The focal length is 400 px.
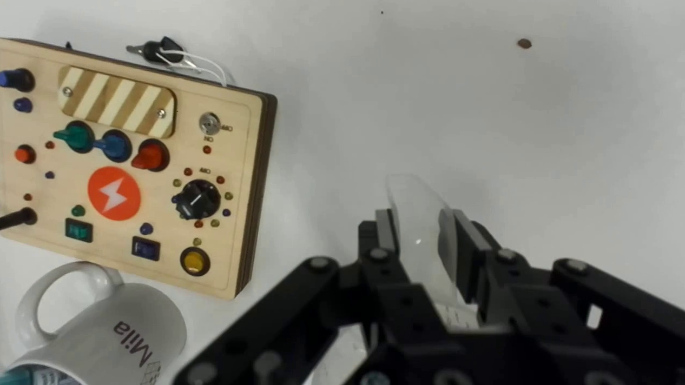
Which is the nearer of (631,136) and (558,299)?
(558,299)

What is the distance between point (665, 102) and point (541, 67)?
0.08 m

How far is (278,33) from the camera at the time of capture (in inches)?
10.55

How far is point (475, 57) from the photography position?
25.3cm

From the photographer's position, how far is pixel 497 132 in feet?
0.86

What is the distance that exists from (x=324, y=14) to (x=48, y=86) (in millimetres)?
195

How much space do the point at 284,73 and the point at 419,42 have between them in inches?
3.66

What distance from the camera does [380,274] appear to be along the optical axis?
0.385ft

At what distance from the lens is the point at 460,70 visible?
25.6 centimetres

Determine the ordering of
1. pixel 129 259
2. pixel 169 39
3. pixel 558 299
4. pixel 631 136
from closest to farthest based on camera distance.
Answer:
pixel 558 299 → pixel 631 136 → pixel 169 39 → pixel 129 259

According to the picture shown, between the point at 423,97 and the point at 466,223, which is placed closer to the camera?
the point at 466,223

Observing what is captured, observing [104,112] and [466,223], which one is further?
[104,112]

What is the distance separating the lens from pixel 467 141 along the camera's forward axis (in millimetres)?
268

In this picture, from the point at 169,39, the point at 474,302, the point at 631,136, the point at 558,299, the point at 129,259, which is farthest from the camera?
the point at 129,259

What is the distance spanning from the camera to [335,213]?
29.7 centimetres

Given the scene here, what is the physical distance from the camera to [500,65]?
0.25 metres

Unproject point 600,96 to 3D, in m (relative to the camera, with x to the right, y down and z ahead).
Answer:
(0.161, -0.060, 0.247)

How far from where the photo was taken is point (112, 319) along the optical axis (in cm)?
29.7

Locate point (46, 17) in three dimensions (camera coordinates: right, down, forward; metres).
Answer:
(-0.217, -0.128, 0.291)

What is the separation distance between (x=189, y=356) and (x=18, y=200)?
186 mm

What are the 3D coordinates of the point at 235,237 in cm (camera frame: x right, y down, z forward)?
(-7.6, 3.2, 28.3)

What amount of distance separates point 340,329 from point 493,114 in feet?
0.64

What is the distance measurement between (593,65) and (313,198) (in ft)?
0.66
